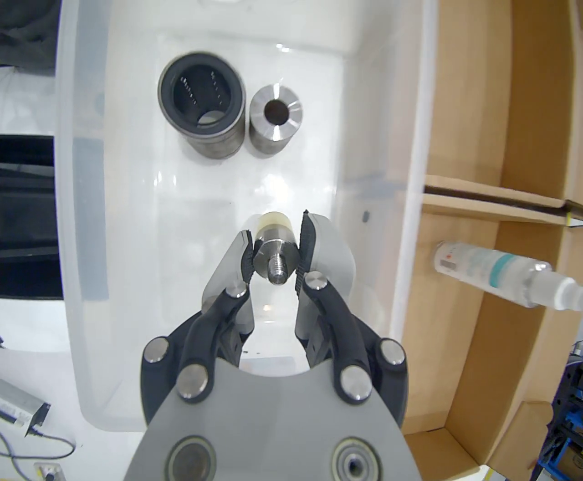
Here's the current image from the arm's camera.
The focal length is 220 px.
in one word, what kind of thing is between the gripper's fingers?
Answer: bolt
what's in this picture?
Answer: a two-finger robot gripper is over a clear plastic bin with a few cylindrical metal parts in it, next to a cardboard box with a bottle.
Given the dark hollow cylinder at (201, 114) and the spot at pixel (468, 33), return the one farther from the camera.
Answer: spot at pixel (468, 33)
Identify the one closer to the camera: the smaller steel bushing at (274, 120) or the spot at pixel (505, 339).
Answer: smaller steel bushing at (274, 120)
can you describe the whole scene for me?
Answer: a robot gripper reaches into a clear plastic bin and has a small metal part with a threaded end between its fingers. a dark hollow cylinder and a shorter silver one stand further back in the bin. to the right there's an open cardboard box with a white and clear bottle lying in it.
